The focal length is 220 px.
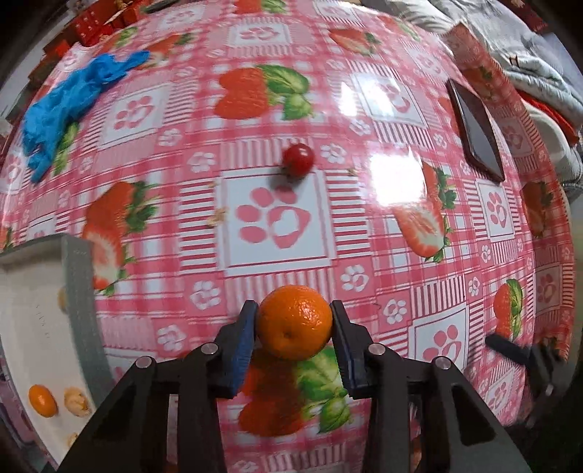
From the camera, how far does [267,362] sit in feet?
0.44

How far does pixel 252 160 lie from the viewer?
15.1 centimetres

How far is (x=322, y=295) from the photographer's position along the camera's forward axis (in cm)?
14.4

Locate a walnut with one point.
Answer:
(76, 402)

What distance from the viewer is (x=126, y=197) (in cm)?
13.5

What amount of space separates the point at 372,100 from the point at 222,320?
0.23 m

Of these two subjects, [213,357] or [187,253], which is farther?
[187,253]

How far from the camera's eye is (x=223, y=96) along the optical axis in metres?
0.16

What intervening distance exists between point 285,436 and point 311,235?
0.500 feet

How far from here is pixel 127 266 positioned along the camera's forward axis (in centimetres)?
12.9

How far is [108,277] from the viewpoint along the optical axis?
0.412ft

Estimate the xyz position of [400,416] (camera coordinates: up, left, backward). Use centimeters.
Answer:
(-4.6, -2.9, -4.4)

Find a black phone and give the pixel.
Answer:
(477, 131)

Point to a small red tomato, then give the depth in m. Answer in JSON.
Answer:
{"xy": [299, 160], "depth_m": 0.135}

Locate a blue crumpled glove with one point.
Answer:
[69, 106]

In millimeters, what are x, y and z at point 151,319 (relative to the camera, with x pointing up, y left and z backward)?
(-49, 98, -127)

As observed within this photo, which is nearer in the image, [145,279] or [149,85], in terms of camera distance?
[145,279]

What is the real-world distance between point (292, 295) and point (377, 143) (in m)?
0.14

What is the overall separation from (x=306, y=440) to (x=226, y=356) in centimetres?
12.4

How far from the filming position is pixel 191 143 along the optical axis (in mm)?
147

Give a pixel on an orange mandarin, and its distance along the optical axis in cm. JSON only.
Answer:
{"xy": [294, 321], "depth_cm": 9.9}
